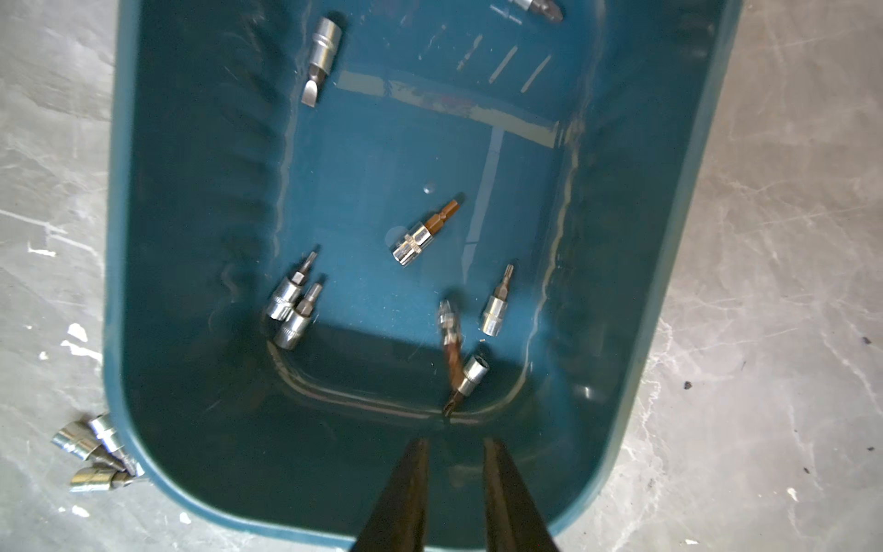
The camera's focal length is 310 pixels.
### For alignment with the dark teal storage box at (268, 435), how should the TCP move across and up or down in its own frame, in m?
left: 0.078 m, down: 0.027 m

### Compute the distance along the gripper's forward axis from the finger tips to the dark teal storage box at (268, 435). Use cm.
2.6 cm

